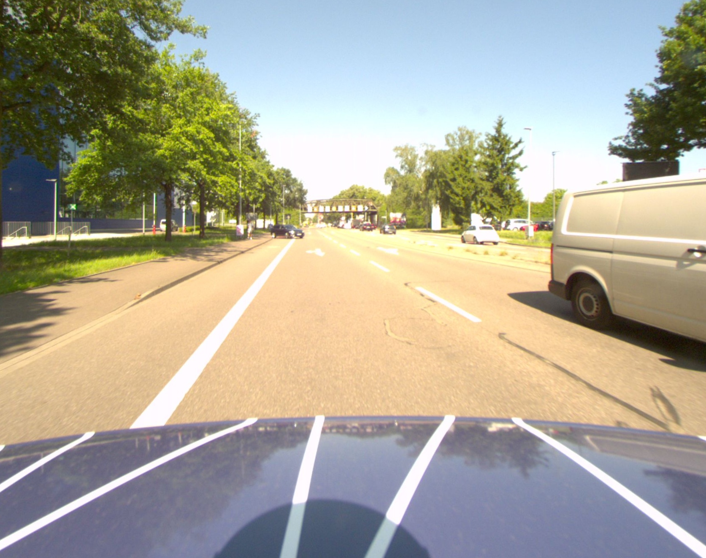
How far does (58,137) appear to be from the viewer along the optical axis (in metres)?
13.9

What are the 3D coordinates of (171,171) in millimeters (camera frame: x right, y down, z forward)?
(-10989, -6429, 21607)

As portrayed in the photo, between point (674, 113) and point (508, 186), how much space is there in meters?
25.9

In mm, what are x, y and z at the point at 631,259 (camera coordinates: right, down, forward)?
(3141, -260, 4692)

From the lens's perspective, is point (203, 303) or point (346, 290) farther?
point (346, 290)

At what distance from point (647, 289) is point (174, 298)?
823 centimetres

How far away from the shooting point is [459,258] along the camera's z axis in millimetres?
15794

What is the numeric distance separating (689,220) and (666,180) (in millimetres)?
21269

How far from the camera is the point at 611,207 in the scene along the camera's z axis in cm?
504

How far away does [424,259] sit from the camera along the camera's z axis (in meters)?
16.0

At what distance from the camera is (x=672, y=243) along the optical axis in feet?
13.4

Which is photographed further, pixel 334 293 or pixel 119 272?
pixel 119 272

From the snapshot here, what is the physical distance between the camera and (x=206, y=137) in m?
23.0

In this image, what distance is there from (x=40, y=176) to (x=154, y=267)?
95.4 feet

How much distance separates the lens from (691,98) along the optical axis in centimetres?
1925

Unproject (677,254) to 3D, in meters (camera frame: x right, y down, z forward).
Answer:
(3.02, -0.26, 3.90)

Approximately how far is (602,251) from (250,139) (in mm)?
35837

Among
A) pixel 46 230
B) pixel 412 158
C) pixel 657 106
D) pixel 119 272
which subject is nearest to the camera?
pixel 119 272

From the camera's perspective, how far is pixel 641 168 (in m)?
20.6

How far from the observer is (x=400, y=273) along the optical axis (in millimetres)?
12143

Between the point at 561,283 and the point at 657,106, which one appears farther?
the point at 657,106

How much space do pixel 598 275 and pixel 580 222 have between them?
83cm

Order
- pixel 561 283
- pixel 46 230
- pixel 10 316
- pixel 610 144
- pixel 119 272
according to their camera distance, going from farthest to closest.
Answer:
1. pixel 46 230
2. pixel 610 144
3. pixel 119 272
4. pixel 10 316
5. pixel 561 283
